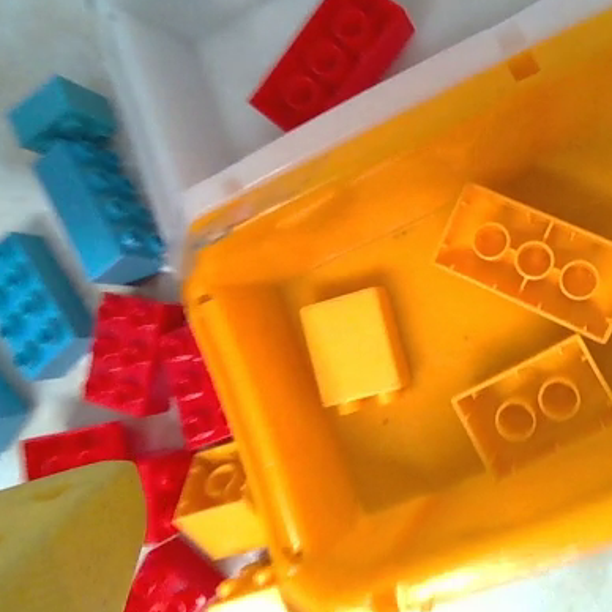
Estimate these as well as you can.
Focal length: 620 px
> Is the orange-yellow bin seen at x=593, y=131 or the orange lego seen at x=571, y=275 located farther from the gripper's fingertips? Answer in JSON.
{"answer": "orange-yellow bin"}
> In the photo, does the orange-yellow bin seen at x=593, y=131 lie right or left of the yellow brick seen at x=215, y=514? Answer in JSON.
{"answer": "right"}
> relative to the yellow brick seen at x=215, y=514, is the orange-yellow lego seen at x=554, y=399 left or right in the picture? Answer in JSON.
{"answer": "right"}
> On the screen, to get to the yellow brick seen at x=215, y=514, which vertical direction does the orange-yellow lego seen at x=554, y=399 need to take? Answer in JSON.
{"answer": "down"}
